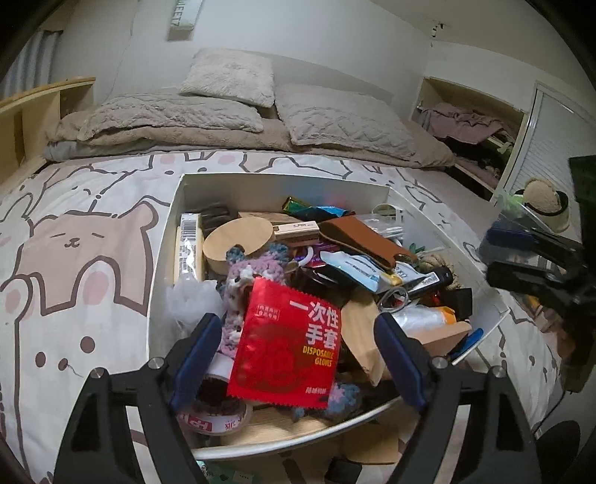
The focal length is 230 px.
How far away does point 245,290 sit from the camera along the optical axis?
0.124 m

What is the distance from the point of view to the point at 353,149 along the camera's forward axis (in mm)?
840

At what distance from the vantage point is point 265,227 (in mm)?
201

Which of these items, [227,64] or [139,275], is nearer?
[139,275]

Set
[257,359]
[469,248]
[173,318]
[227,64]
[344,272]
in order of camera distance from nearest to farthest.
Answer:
[257,359], [173,318], [344,272], [469,248], [227,64]

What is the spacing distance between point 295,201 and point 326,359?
0.217 meters

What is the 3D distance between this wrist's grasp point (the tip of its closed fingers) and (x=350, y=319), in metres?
0.052

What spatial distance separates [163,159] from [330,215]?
0.527 metres

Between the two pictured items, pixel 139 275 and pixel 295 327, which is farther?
pixel 139 275

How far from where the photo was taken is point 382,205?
1.070 ft

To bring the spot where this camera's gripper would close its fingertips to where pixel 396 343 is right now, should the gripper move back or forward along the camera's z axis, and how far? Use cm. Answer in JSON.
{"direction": "back", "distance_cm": 4.6}

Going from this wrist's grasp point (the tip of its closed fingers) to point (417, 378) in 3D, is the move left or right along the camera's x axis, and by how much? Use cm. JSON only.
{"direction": "right", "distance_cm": 4.3}

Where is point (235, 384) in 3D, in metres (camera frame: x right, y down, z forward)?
(-0.029, 0.062, 0.094)

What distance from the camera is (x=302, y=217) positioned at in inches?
10.71

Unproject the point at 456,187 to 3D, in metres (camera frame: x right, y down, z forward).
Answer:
(0.824, -0.344, 0.919)

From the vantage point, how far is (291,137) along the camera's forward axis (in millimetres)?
742

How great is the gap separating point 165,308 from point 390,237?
0.827 ft

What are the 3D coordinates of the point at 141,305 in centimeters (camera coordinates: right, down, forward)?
(-17.9, 5.8, 21.7)

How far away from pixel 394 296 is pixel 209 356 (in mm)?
166

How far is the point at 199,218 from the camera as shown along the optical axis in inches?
7.91

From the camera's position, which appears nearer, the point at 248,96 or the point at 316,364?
the point at 316,364

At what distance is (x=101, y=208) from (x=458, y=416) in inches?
26.04

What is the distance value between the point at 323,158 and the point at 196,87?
0.548 meters

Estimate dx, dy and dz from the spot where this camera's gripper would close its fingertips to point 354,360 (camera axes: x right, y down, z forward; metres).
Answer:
(0.040, 0.037, 0.010)

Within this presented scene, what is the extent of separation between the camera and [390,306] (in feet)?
0.604

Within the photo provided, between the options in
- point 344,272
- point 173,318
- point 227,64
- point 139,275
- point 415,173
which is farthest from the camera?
point 415,173

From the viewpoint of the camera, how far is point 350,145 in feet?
2.708
